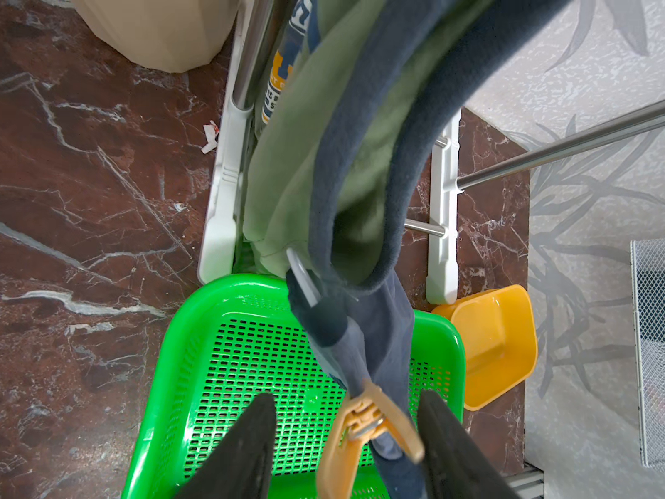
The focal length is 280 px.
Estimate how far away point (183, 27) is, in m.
0.261
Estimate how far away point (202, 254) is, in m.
0.298
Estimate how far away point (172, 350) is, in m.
0.231
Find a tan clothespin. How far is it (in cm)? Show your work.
Position in the image: (364, 431)
Endpoints: (321, 458), (405, 415)
Apparent size = √((405 − 321)² + (458 − 415)²) = 94 px
Actual size ≈ 3.4 cm
Distance from the camera = focal length × actual size / apparent size = 280 × 3.4 / 94 = 10.1 cm
